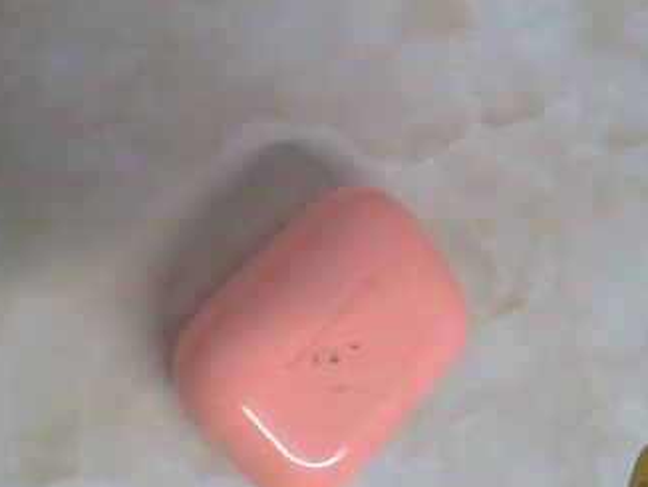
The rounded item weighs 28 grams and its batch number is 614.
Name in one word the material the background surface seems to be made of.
Marble

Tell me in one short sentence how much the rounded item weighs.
The rounded item weighs 28 grams.

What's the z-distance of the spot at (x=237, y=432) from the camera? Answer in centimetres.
14.4 centimeters.

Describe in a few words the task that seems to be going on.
Possibly reaching for a pink case.

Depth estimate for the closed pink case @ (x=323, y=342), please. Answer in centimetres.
14.8 centimeters.

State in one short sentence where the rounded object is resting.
The rounded object is resting on a pale, mottled surface.

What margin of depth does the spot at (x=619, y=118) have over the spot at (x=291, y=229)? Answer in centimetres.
5.7 centimeters.

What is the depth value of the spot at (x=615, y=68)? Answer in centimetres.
21.1 centimeters.

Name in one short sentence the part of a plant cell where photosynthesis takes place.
Photosynthesis takes place in the chloroplasts.

